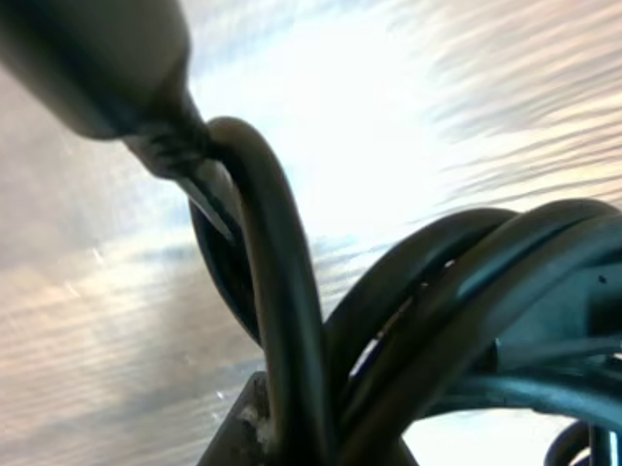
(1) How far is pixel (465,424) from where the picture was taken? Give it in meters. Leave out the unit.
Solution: 0.275
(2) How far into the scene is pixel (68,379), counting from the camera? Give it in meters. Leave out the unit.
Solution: 0.262
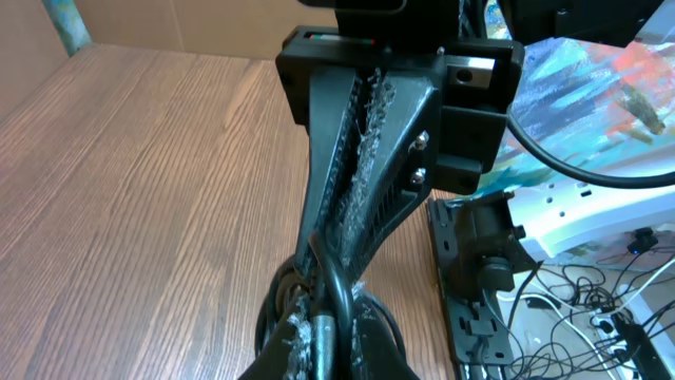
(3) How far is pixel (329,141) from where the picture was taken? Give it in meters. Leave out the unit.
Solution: 0.125
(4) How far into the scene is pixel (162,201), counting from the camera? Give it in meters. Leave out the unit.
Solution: 0.522
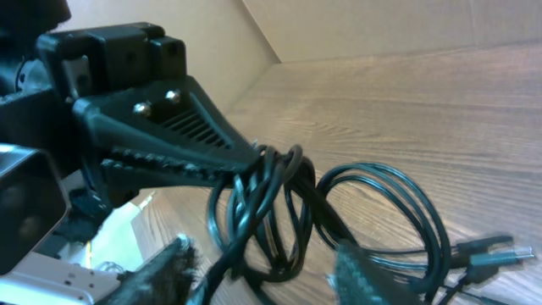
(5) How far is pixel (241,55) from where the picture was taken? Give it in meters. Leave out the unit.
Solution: 1.073
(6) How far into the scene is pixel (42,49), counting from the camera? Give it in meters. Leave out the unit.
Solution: 0.122
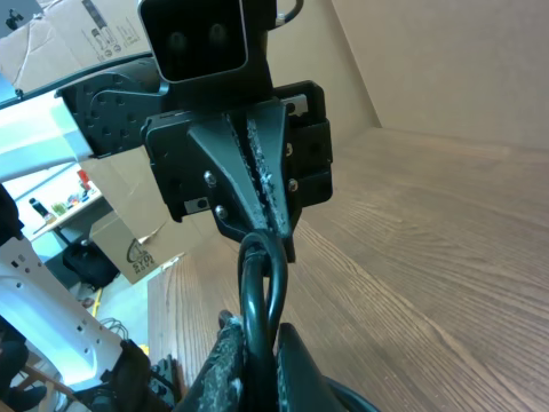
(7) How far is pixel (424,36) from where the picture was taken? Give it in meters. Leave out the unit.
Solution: 0.747
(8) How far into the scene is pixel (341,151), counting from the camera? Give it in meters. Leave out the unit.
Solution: 1.109
